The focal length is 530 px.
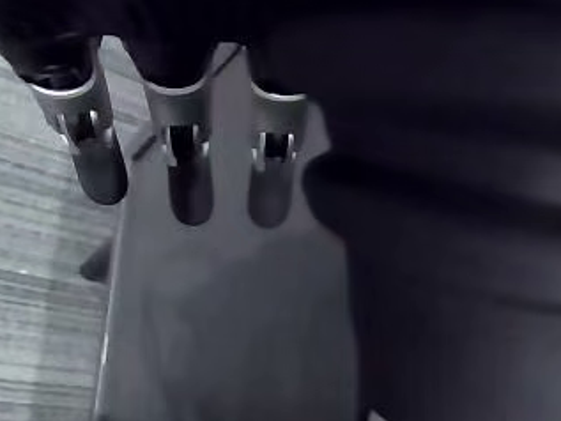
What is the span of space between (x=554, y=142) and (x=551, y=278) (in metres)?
0.014

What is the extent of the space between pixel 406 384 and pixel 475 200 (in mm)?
26

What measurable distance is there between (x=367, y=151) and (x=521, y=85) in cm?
1.7

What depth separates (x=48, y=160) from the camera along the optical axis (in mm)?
645

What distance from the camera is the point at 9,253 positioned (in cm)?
60.3

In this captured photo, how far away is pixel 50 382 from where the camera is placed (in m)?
0.595

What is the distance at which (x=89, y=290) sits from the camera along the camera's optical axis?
638 mm

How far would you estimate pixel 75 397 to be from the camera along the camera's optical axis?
604mm

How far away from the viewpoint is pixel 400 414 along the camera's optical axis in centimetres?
6.8

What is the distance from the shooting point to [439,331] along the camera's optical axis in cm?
6.1

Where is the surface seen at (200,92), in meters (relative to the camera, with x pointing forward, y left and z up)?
(0.124, 0.018, 0.025)

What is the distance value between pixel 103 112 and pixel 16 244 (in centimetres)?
53.5

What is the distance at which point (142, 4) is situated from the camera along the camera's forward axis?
0.069m

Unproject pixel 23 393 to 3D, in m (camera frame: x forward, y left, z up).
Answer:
(0.578, 0.286, -0.204)

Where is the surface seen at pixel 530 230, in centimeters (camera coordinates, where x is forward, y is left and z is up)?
(5.4, -2.5, -0.2)

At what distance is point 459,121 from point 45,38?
0.060 m

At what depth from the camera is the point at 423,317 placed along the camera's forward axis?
2.41 inches

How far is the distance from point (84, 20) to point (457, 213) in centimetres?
5.4
